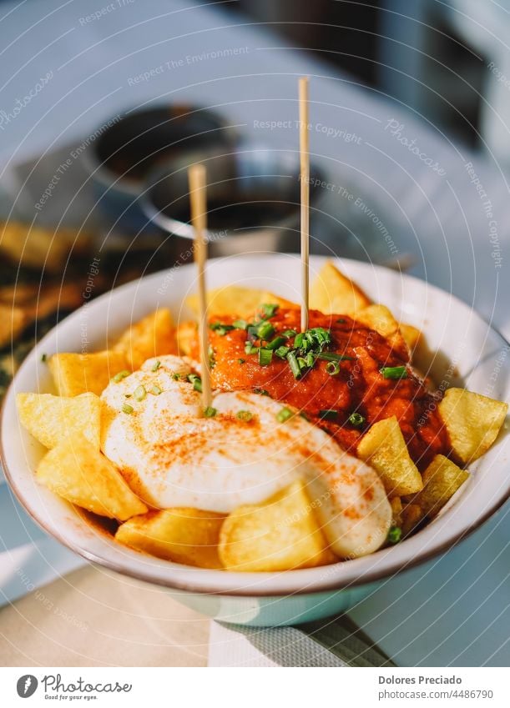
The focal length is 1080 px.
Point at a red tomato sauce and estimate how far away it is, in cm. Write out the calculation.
Position in the image: (339, 386)
Opposite edges: (196, 343), (446, 434)
Apparent span = sqrt((446 - 196)^2 + (434 - 343)^2) = 266 px
True span: about 8.6 cm
Distance from the camera = focal length * true span / apparent span = 1080 * 8.6 / 266 = 34.9 cm
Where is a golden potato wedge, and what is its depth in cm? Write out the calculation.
Position in the image: (274, 534)
Opposite edges: (219, 544), (320, 528)
Apparent span = sqrt((320 - 219)^2 + (544 - 528)^2) = 102 px
True span: about 2.9 cm
Distance from the camera = focal length * true span / apparent span = 1080 * 2.9 / 102 = 30.7 cm
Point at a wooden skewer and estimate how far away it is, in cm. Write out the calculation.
Position in the image: (304, 203)
Opposite edges: (304, 76), (304, 331)
Apparent span = 331 - 76 = 255 px
True span: about 7.7 cm
Distance from the camera = focal length * true span / apparent span = 1080 * 7.7 / 255 = 32.6 cm
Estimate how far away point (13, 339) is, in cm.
44.4
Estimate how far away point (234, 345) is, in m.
0.356
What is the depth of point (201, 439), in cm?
32.5
